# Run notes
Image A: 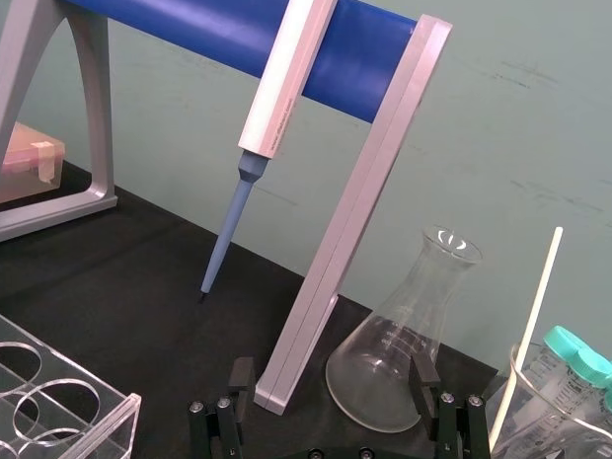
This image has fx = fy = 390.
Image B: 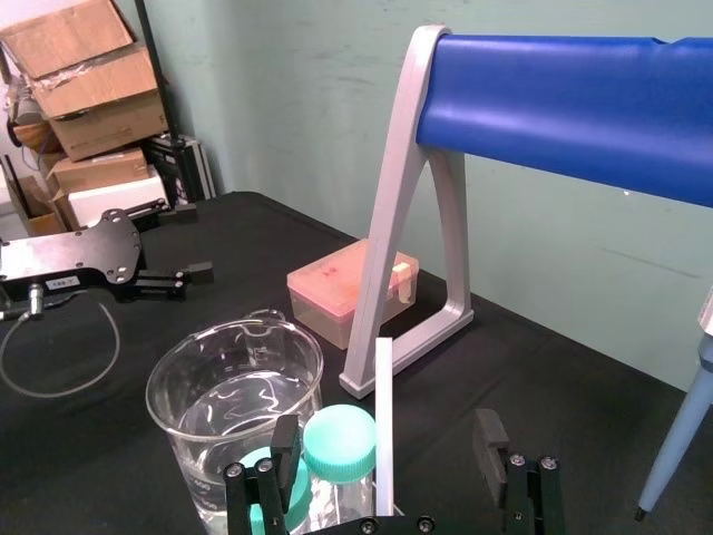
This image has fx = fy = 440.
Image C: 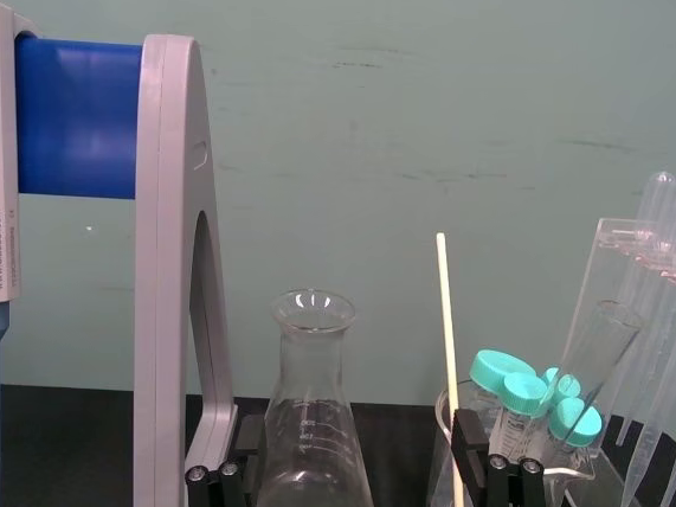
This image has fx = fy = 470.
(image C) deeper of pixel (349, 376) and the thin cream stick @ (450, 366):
pixel (349, 376)
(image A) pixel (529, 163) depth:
564 millimeters
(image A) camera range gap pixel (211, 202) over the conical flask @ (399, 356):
518 millimeters
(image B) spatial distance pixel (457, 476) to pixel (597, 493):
93 millimeters
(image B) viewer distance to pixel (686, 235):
550 millimeters
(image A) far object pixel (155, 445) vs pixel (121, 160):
pixel (121, 160)
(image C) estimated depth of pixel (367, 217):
604 millimeters
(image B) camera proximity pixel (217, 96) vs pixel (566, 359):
pixel (566, 359)
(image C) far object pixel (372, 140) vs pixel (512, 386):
pixel (372, 140)
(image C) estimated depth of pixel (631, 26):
546 millimeters
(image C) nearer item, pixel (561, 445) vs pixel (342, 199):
pixel (561, 445)
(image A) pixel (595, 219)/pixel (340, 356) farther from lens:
pixel (595, 219)
